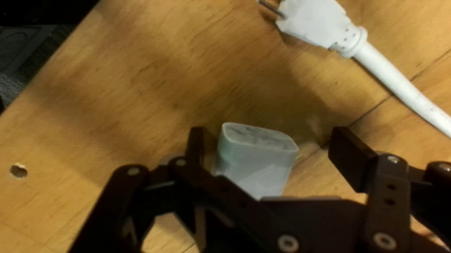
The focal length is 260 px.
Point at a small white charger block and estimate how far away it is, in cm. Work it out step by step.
Pixel: (257, 150)
Opposite edges: (217, 153), (290, 170)
Apparent span = √((290 - 217)² + (170 - 153)²) = 75 px
True span ≈ 4.3 cm
Depth = focal length × true span / apparent span = 260 × 4.3 / 75 = 14.9 cm
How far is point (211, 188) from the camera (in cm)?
8.7
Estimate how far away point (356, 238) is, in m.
0.077
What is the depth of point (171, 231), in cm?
17.9
